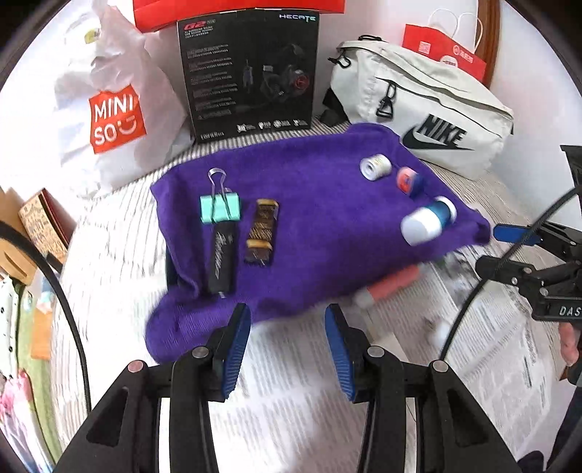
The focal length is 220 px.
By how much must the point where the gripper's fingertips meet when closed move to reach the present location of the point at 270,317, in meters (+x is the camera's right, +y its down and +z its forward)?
(-0.013, 0.016, 0.038)

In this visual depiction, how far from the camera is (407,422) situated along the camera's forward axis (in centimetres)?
11.8

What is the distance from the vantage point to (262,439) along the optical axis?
0.391 ft

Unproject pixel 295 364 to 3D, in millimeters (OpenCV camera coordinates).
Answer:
(6, 86, 157)

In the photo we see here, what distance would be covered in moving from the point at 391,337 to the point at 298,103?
0.372 meters

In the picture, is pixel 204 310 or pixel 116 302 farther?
pixel 116 302

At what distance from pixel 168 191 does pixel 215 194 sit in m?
0.060

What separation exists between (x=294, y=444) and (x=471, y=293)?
23.3 centimetres

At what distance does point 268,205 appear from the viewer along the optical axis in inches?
9.08

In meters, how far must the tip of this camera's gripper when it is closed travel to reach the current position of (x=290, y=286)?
0.059

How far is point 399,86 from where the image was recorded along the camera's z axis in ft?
0.814

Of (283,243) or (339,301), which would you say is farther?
(283,243)

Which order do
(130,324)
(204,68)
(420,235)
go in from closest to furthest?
(130,324)
(420,235)
(204,68)

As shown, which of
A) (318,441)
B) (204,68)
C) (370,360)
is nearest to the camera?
(370,360)

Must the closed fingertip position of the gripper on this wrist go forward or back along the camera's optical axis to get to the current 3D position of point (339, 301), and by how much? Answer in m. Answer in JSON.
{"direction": "forward", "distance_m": 0.056}

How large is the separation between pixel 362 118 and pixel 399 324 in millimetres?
325

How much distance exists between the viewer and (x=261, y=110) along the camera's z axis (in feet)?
1.047

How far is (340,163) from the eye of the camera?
0.297 meters

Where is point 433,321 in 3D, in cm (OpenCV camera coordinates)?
(13.8, 6.5, 17.2)

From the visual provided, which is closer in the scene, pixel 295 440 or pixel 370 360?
pixel 370 360

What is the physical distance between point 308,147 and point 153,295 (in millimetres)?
265

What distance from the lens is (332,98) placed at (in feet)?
1.256

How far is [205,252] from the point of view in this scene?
0.208 m

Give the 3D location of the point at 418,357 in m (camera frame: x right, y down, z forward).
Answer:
(0.113, 0.090, 0.154)

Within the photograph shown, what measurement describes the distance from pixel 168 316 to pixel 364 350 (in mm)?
127

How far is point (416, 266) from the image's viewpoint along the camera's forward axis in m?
0.194

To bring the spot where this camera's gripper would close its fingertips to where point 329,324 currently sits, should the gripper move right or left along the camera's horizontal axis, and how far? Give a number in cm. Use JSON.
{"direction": "right", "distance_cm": 2.2}
